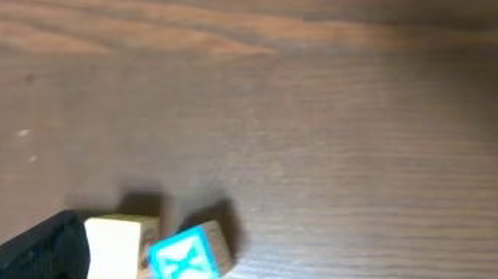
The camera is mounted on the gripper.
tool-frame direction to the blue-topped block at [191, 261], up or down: down
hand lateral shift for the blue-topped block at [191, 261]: 5 cm to the left
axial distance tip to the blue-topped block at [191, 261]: 11 cm
